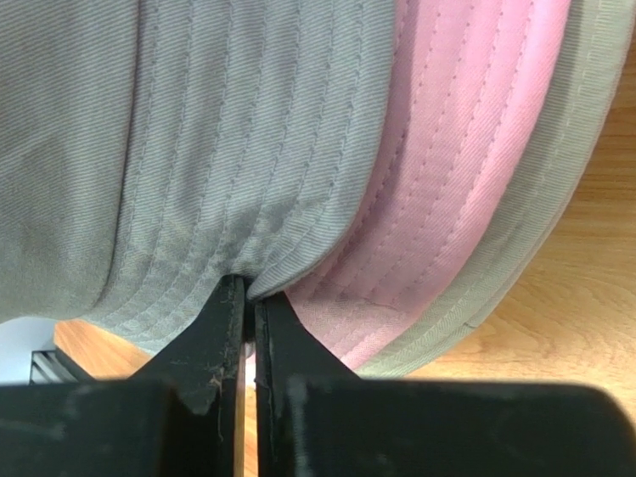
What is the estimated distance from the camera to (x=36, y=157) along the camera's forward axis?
10.3cm

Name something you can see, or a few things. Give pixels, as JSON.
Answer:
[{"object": "beige hat", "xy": [588, 120]}]

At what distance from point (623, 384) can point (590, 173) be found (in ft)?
0.269

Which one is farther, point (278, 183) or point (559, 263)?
point (559, 263)

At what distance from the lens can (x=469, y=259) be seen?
14.2 cm

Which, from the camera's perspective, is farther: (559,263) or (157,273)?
(559,263)

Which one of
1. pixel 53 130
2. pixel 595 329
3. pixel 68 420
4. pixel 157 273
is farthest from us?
pixel 595 329

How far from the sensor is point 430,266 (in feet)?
0.435

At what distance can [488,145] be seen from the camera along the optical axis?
0.398 ft

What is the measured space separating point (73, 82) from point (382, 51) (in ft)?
0.197

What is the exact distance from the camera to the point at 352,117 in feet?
0.361

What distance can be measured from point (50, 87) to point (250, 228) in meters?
0.049

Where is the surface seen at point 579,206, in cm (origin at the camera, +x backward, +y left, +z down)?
(-23.3, -10.5, -1.3)

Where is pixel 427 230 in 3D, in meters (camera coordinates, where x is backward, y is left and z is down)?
(-0.129, -0.025, -0.002)

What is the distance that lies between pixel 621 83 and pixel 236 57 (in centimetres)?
17.9

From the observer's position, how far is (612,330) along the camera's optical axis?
8.71 inches

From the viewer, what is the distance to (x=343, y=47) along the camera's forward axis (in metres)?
0.108

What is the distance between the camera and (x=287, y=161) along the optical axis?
0.113 meters
